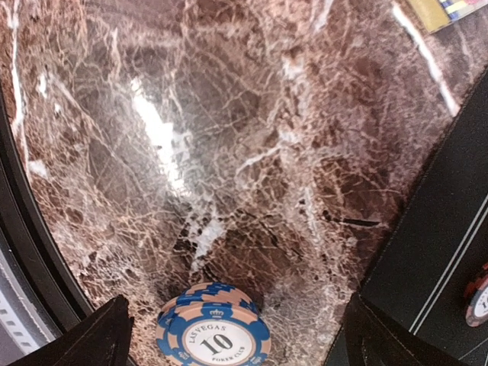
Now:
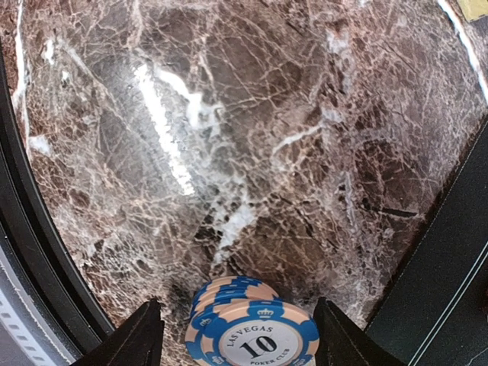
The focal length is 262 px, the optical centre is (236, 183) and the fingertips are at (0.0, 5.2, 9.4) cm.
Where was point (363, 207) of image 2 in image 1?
[324, 219]
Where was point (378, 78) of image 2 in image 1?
[333, 98]
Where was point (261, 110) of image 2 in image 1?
[224, 136]
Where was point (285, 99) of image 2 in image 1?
[245, 125]
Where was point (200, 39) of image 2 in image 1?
[170, 74]
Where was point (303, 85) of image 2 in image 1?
[261, 111]
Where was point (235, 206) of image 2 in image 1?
[206, 220]
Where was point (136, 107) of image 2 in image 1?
[118, 136]
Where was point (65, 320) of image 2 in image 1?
[65, 325]
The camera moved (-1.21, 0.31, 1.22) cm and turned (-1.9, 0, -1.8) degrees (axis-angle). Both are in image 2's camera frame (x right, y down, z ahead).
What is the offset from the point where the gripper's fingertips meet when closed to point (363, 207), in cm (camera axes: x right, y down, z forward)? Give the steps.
Same point in image 1: (324, 219)
Lens distortion: too large to triangulate
Estimated depth ≈ 8.8 cm
Right of the camera ≈ 4.7 cm
Down from the camera ≈ 0.9 cm
From the fingertips = (right, down, depth) - fingertips = (4.7, 0.9, 8.8) - (0.0, 5.2, 9.4) = (4.7, -4.3, -0.6) cm
Would the fingertips close on that exact spot? no
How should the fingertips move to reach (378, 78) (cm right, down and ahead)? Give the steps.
Same point in image 1: (333, 98)
Lens distortion: too large to triangulate
Estimated depth ≈ 7.7 cm
Right of the camera ≈ 4.9 cm
Down from the camera ≈ -3.7 cm
From the fingertips = (right, down, depth) - fingertips = (4.9, -3.7, 7.7) - (0.0, 5.2, 9.4) = (4.9, -8.9, -1.7) cm
Would the fingertips close on that exact spot? no
